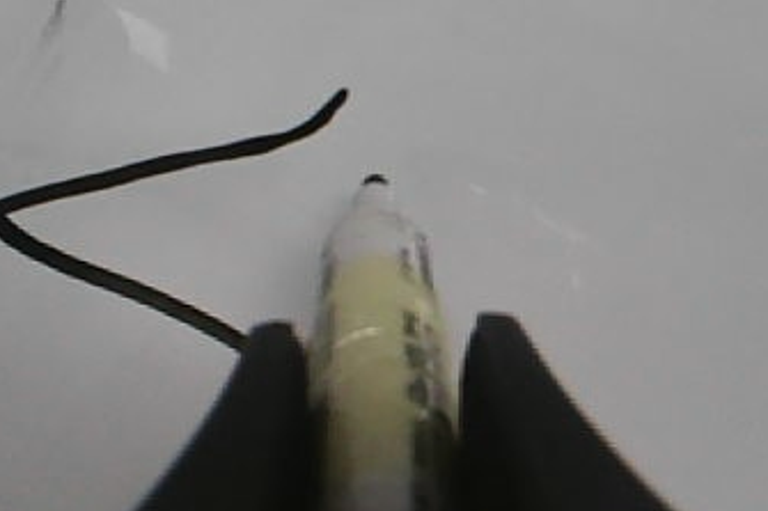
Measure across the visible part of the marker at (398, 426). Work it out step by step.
Physical size ≈ 1.3 cm
Endpoints: (320, 430), (455, 424)
Size in the image = √((455 - 320)² + (430 - 424)²) = 135 px
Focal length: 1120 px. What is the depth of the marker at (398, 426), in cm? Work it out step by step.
Distance = focal length · physical size / size in the image = 1120 · 1.3 / 135 = 10.8 cm
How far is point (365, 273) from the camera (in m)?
0.124
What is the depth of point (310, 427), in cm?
9.5
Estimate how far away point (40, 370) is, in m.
0.224
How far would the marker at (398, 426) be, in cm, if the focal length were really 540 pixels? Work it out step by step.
Distance = focal length · physical size / size in the image = 540 · 1.3 / 135 = 5.2 cm
